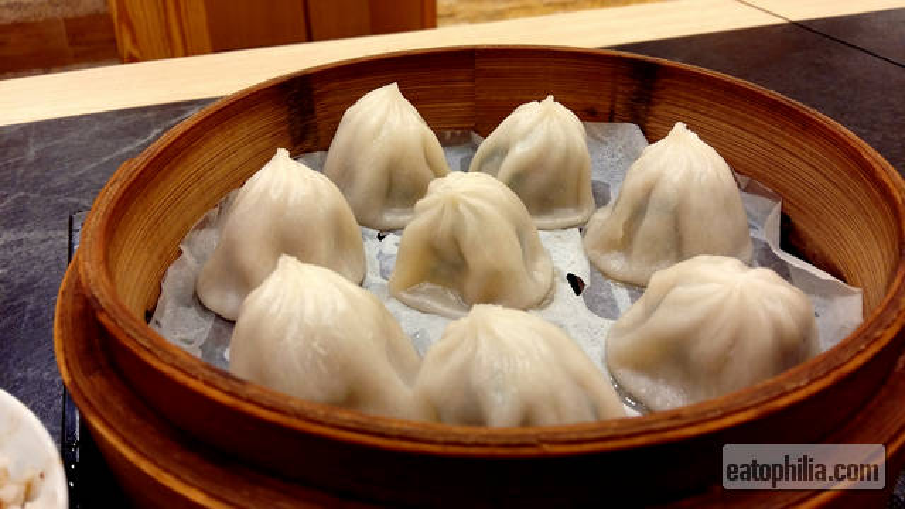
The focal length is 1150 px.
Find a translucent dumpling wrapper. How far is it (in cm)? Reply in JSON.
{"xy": [709, 332], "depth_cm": 26.6}
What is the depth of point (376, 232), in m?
0.334
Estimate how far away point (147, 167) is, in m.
0.280
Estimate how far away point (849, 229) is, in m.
0.291
